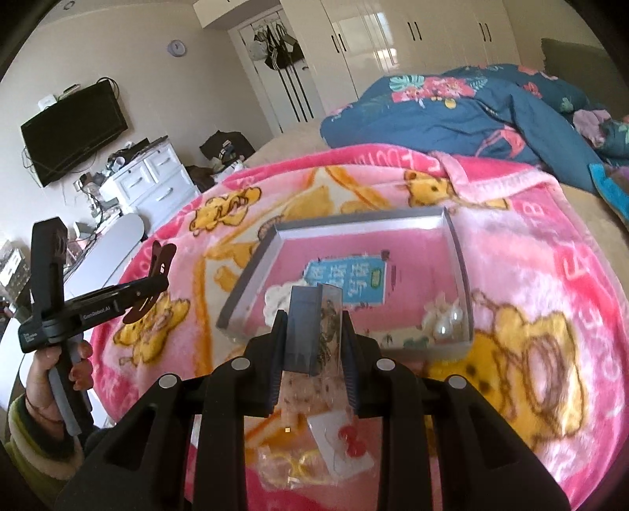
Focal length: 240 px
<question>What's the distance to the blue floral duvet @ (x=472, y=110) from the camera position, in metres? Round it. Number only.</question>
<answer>0.38</answer>
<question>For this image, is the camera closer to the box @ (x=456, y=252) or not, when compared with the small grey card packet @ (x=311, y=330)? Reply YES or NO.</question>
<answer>NO</answer>
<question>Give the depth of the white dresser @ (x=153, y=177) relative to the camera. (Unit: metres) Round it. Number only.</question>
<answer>1.25</answer>
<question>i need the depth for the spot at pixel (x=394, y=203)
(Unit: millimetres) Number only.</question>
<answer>434</answer>
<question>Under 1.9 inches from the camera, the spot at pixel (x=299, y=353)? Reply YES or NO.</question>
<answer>NO</answer>
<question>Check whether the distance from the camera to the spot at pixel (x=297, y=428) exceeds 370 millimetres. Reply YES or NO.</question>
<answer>NO</answer>
